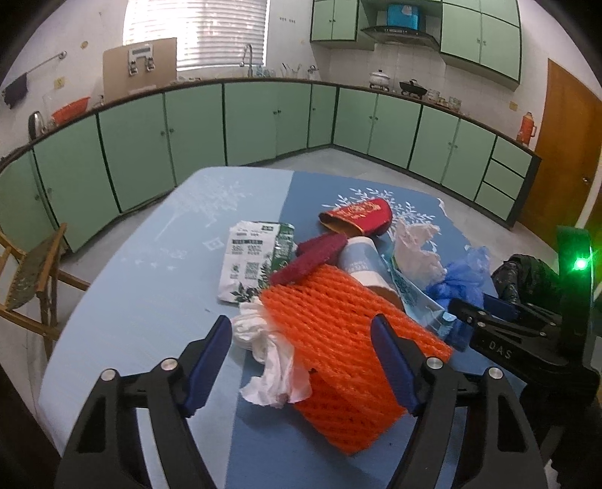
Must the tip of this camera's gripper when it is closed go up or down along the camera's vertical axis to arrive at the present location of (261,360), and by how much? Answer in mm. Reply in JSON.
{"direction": "down", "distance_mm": 45}

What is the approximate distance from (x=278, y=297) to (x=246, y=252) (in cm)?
8.2

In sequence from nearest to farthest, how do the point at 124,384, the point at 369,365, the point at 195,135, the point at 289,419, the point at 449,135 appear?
1. the point at 124,384
2. the point at 369,365
3. the point at 289,419
4. the point at 195,135
5. the point at 449,135

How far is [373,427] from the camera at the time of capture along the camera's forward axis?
0.113 metres

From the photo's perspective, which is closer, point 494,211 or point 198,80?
point 198,80

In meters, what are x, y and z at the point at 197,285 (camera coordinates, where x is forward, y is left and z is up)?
(0.232, 0.113, -0.032)

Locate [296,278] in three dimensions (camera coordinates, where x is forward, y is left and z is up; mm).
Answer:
(179, 4, -18)

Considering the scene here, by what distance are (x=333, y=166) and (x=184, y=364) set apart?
2.055 m

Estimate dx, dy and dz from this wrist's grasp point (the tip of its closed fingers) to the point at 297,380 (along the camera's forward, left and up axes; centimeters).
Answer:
(-0.3, 0.3, -4.2)

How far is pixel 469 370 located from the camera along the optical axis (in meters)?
0.165

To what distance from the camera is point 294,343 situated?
0.131 meters

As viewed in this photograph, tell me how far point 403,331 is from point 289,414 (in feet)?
0.340

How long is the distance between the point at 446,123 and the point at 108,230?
2.668 m

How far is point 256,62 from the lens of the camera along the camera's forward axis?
161.9cm

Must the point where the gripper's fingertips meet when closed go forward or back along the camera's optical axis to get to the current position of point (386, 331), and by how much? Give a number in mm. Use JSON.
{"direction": "back", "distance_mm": 39}

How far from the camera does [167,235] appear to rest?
29.3cm

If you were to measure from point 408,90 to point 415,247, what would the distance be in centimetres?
236.6

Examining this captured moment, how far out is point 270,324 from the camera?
0.155m

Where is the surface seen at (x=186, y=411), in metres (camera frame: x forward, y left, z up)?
(0.052, 0.035, -0.047)

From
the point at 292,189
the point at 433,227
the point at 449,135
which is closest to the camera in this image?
the point at 433,227

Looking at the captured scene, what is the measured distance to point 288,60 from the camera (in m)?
1.818

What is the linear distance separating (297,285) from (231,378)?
95mm

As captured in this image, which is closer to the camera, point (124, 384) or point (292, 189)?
point (124, 384)

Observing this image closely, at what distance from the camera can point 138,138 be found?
97.3cm

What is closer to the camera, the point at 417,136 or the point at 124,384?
the point at 124,384

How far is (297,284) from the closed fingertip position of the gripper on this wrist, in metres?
0.048

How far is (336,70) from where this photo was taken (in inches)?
87.68
